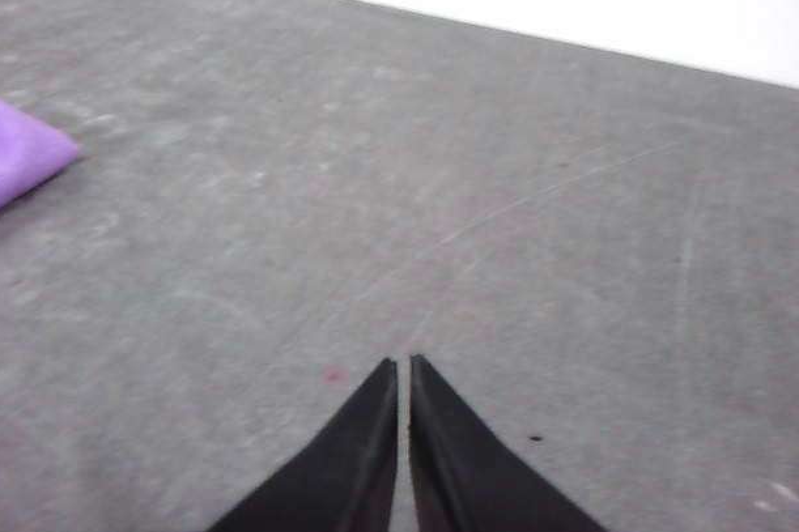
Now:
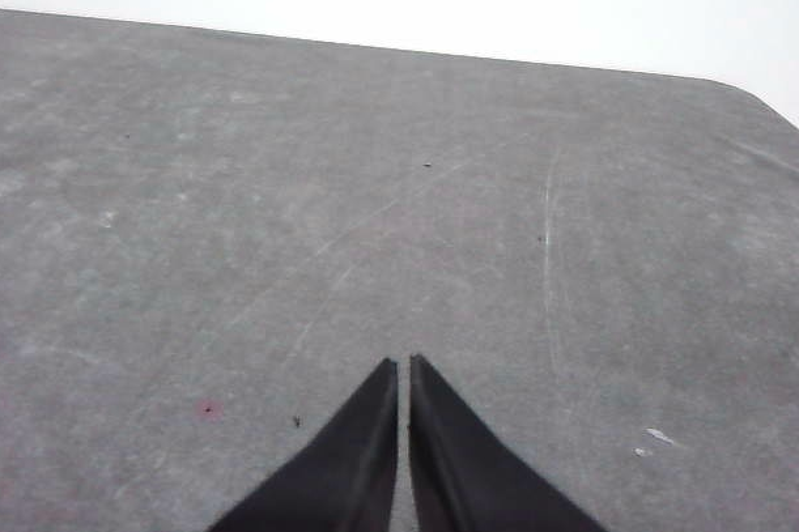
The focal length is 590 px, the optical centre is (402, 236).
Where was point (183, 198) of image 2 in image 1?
[325, 167]
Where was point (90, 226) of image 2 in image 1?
[241, 184]
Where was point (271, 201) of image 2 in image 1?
[405, 182]
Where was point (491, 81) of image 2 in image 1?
[639, 81]
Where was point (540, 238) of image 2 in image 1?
[677, 260]
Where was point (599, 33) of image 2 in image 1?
[769, 41]
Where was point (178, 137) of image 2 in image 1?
[324, 107]
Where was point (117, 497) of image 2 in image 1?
[246, 445]
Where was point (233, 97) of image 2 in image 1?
[377, 72]
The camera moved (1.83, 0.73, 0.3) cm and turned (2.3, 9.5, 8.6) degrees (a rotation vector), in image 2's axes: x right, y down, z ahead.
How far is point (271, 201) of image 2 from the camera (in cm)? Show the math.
Same point in image 1: (405, 182)
Lens distortion: small
Corrected for the turn = (405, 182) rotated by (-2.3, -9.5, -8.6) degrees = (300, 213)
Shift in x = 300 - 271 = 29 px
Pixels from centre = 300 - 402 = -102 px
Depth = (focal length * move right - pixels from centre * move ahead) / shift = (590 * 1.83 - (-102) * 0.3) / 29 = (1079.7 - (-30.6)) / 29 = 1110.3 / 29 = 38.3 cm
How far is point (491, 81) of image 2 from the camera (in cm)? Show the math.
Same point in image 1: (639, 81)
Lens distortion: small
Corrected for the turn = (639, 81) rotated by (-2.3, -9.5, -8.6) degrees = (508, 88)
Shift in x = 508 - 491 = 17 px
Pixels from centre = 508 - 402 = 106 px
Depth = (focal length * move right - pixels from centre * move ahead) / shift = (590 * 1.83 - 106 * 0.3) / 17 = (1079.7 - 31.8) / 17 = 1047.9 / 17 = 61.6 cm
